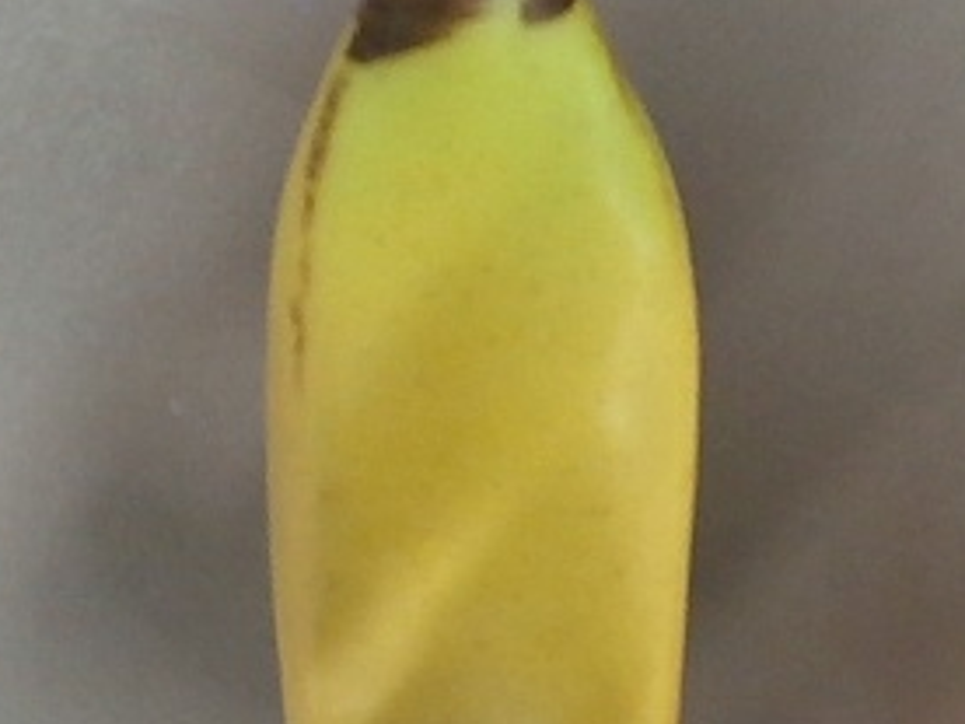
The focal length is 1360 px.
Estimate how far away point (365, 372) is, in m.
0.116
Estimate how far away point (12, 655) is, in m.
0.186
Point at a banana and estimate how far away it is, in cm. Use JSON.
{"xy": [480, 299], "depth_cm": 11.1}
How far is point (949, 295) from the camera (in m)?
0.186
